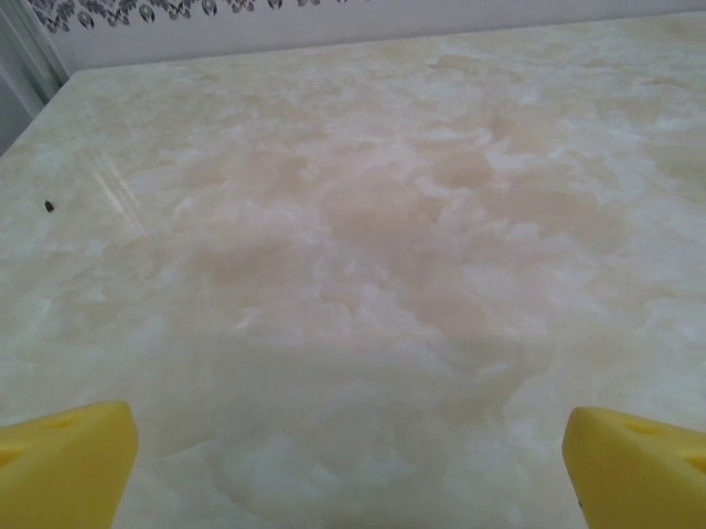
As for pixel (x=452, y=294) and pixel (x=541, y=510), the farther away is pixel (x=452, y=294).
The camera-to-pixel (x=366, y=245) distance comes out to 24.5 centimetres.
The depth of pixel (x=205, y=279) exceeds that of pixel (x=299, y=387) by 4.7 centimetres.
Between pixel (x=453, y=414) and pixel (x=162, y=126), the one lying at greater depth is pixel (x=162, y=126).
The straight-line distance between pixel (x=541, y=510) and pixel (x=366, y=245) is 14.7 centimetres.
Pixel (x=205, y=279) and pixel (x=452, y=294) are 13.4 centimetres apart.
